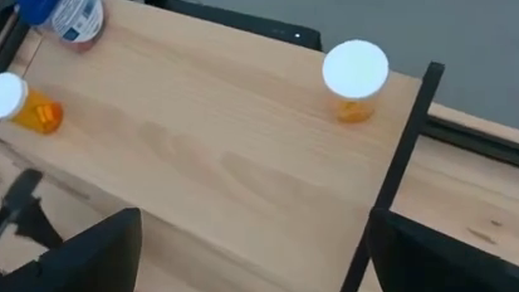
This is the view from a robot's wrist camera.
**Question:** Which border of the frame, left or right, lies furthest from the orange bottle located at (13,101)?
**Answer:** right

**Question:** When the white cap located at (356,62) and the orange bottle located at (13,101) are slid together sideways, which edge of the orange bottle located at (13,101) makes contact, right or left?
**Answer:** right

